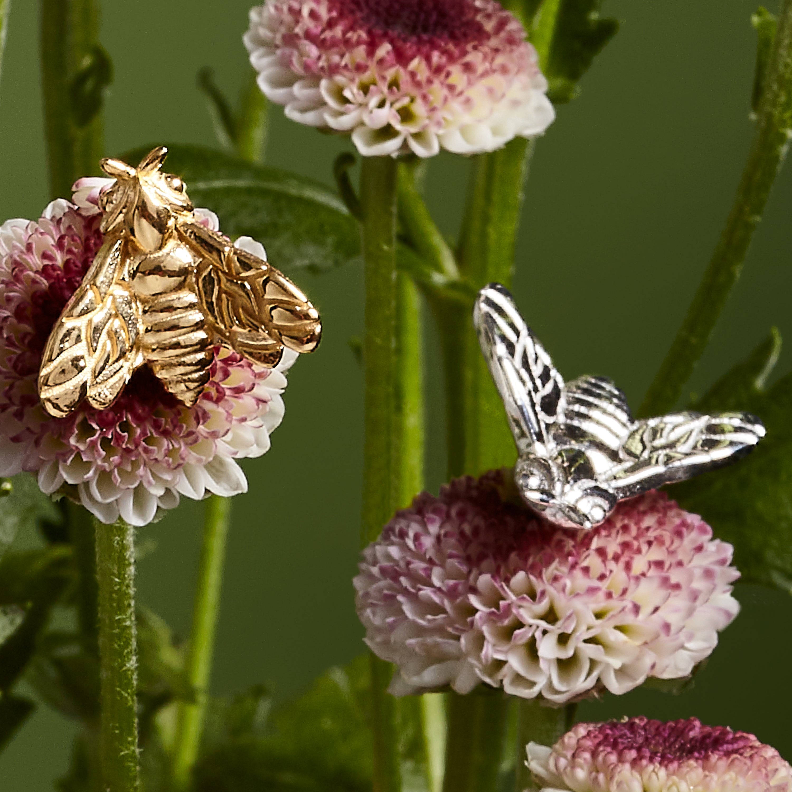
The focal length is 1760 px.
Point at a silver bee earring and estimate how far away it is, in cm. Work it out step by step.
Pixel: (590, 428)
Edge pixels: (474, 321), (690, 476)
Size in the image = √((690 - 474)² + (476 - 321)²) = 266 px
True size ≈ 1.3 cm
Distance = focal length · true size / size in the image = 1760 · 1.3 / 266 = 8.6 cm
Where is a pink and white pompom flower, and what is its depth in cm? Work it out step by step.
Pixel: (542, 595)
Edge pixels: (358, 592), (738, 604)
Size in the image = √((738 - 358)² + (604 - 592)²) = 380 px
True size ≈ 1.8 cm
Distance = focal length · true size / size in the image = 1760 · 1.8 / 380 = 8.3 cm
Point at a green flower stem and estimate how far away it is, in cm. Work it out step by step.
Pixel: (379, 347)
Edge pixels: (376, 537), (379, 157)
Size in the image = √((379 - 376)² + (537 - 157)²) = 380 px
True size ≈ 2.1 cm
Distance = focal length · true size / size in the image = 1760 · 2.1 / 380 = 9.7 cm
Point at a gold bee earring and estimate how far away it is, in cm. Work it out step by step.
Pixel: (165, 298)
Edge pixels: (46, 346), (269, 265)
Size in the image = √((269 - 46)² + (346 - 265)²) = 237 px
True size ≈ 1.0 cm
Distance = focal length · true size / size in the image = 1760 · 1.0 / 237 = 7.4 cm
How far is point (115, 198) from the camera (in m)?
0.077
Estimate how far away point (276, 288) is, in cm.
7.7
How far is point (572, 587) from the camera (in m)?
0.084
